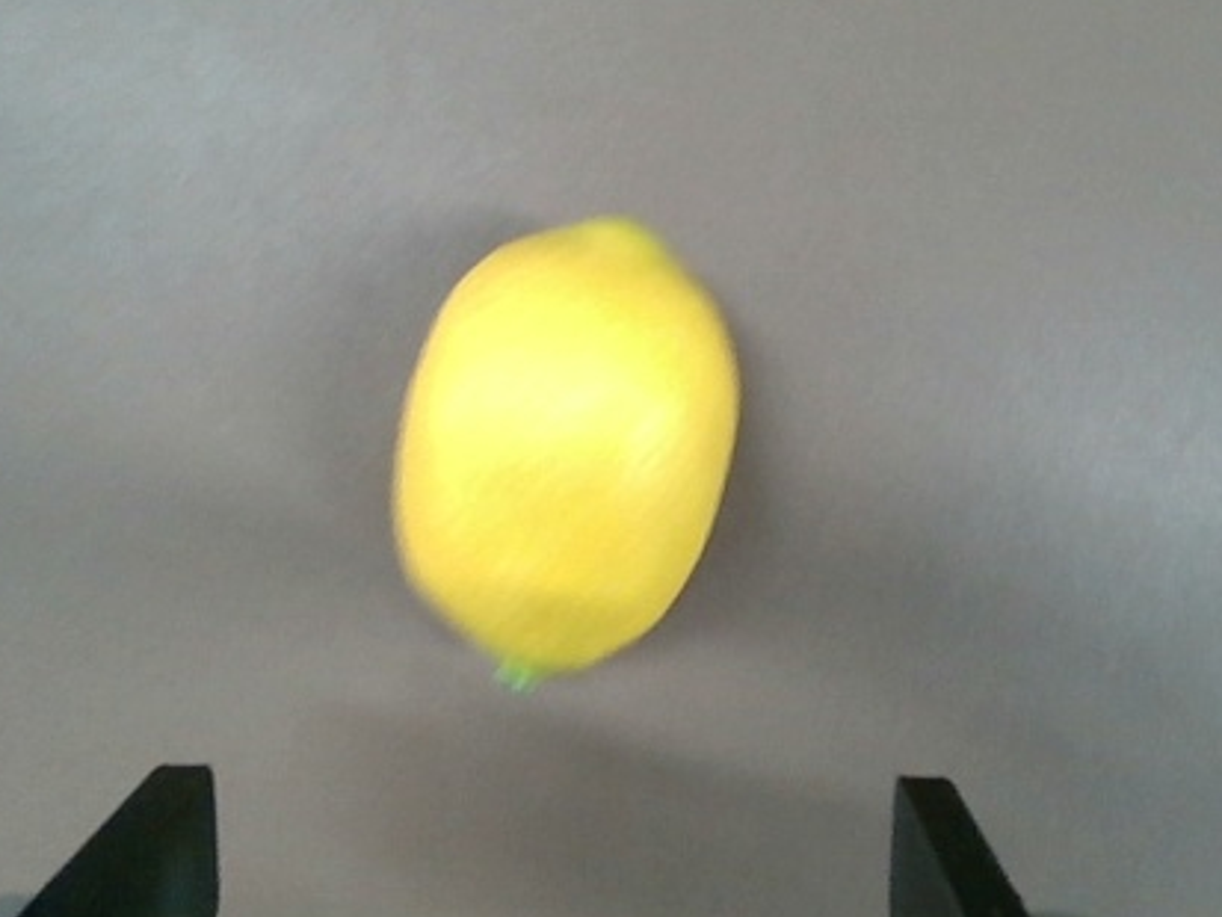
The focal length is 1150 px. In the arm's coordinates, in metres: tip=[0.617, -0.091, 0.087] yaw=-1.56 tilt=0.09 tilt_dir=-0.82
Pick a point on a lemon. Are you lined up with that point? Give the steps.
Lemon: at (569, 415)
Where the gripper would land: (554, 666)
Error right in the image ≈ 0.004 m
Error up in the image ≈ 0.059 m
Image right, in the arm's axes = (cos(yaw), sin(yaw)) = (cos(-1.56), sin(-1.56)) = (0.011, -1.000)
Image up, in the arm's axes = (-sin(yaw), cos(yaw)) = (1.000, 0.011)
Move = error right × image right + error up × image up = 0.004 × (0.011, -1.000) + 0.059 × (1.000, 0.011) = (0.059, -0.003) m
Target = tip + move = (0.617, -0.091) + (0.059, -0.003) = (0.676, -0.094) m
Distance to move = √(0.059² + (-0.003)²) = 0.059 m
Lined up (within 0.02 m)? 0.059 ≥ 0.02, so no
